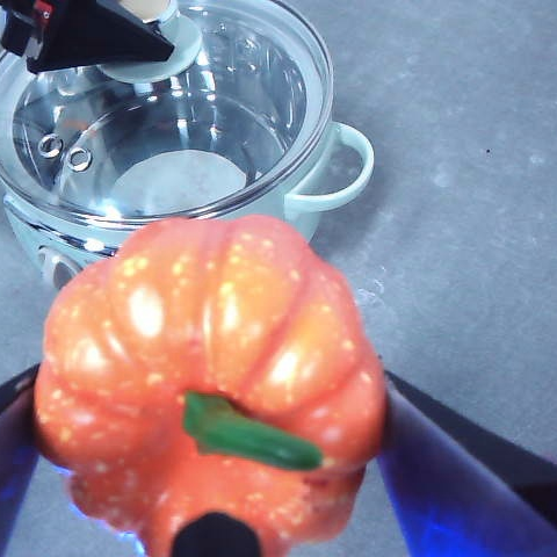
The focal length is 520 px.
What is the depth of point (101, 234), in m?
0.308
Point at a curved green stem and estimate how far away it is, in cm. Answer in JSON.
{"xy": [219, 429], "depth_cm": 8.9}
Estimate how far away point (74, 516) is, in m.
0.350
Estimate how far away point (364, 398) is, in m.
0.103
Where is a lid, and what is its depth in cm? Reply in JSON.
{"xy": [120, 145], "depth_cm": 48.4}
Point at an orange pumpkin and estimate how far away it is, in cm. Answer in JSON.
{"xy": [225, 308], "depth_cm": 9.6}
